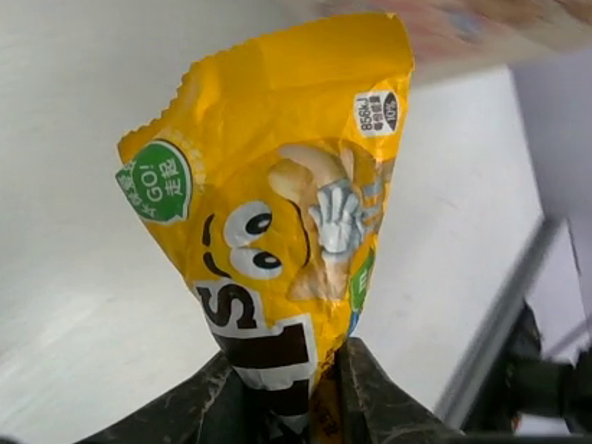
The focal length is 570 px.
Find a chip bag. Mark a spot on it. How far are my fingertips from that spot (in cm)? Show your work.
Where the fingertips would meet: pixel (298, 349), depth: about 14.9 cm
Chip bag: pixel (258, 182), depth: about 10.0 cm
Ahead = object depth - fingertip depth = 10.0 - 14.9 = -4.9 cm
Right of the fingertips: about -0.5 cm
Down from the fingertips: about -3.5 cm
Total distance = sqrt(ahead^2 + right^2 + down^2) = sqrt((-4.9)^2 + (-0.5)^2 + (-3.5)^2) = 6.0 cm
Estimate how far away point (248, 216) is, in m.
0.101
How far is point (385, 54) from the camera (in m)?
0.105
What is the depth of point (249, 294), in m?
0.105
